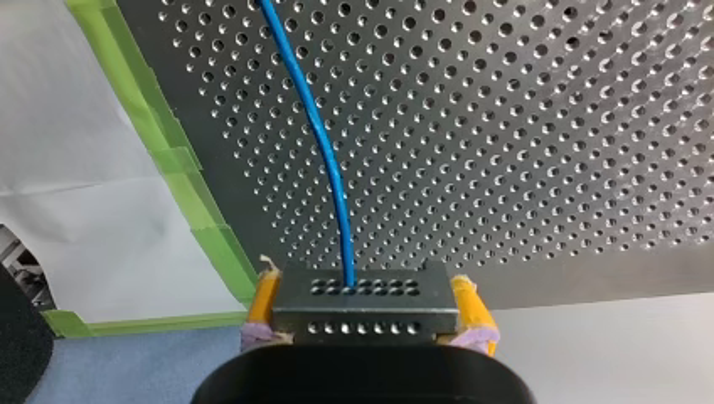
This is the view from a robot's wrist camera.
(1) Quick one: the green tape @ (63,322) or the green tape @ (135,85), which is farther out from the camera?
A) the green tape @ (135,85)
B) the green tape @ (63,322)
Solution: B) the green tape @ (63,322)
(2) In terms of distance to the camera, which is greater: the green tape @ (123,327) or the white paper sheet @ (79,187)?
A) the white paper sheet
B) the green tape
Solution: B) the green tape
